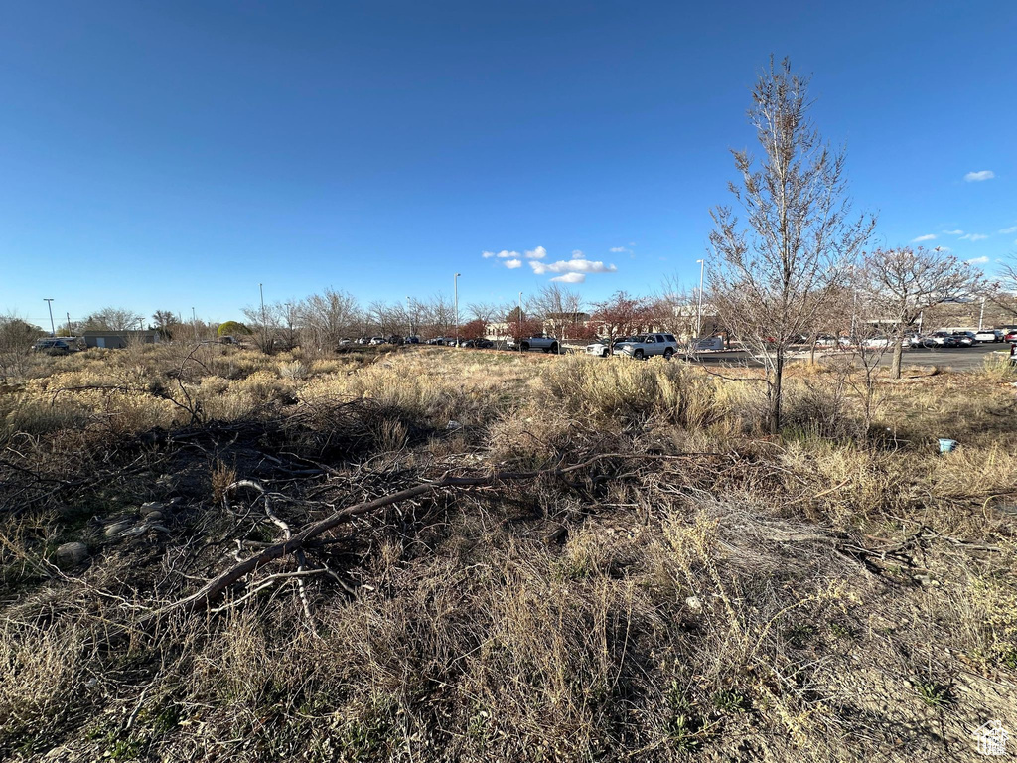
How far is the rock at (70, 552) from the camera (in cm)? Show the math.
Endpoints: (54, 554), (89, 554)
Physical span ≈ 24.5 cm
Apparent span = 89 − 54 = 35 px
Focal length ≈ 400 px
Distance = focal length × physical span / apparent span = 400 × 24.5 / 35 = 280.0 cm
